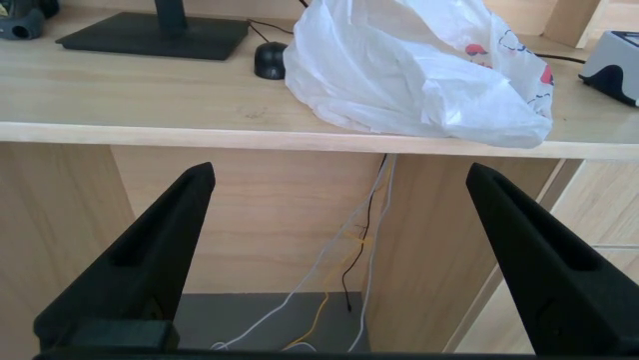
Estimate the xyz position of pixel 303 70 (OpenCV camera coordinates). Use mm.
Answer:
(-14, -123, 345)

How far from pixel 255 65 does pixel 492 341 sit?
1.886 ft

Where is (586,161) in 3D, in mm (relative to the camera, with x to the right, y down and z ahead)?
(294, -28, 352)

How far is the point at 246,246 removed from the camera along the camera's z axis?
98.0cm

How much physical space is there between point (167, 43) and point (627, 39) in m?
0.616

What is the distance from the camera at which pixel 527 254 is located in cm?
9.3

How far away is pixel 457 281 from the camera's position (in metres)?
0.549

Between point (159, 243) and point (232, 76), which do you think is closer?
point (159, 243)

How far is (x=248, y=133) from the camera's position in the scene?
29.9cm

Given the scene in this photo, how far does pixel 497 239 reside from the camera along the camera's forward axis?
0.110 m

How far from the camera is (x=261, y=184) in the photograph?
851 millimetres

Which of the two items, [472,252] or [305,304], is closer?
[472,252]

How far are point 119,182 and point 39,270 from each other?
0.276 m

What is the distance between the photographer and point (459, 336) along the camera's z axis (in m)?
0.547

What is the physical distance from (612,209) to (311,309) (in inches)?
33.09

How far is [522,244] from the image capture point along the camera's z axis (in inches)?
3.77

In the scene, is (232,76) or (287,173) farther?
(287,173)
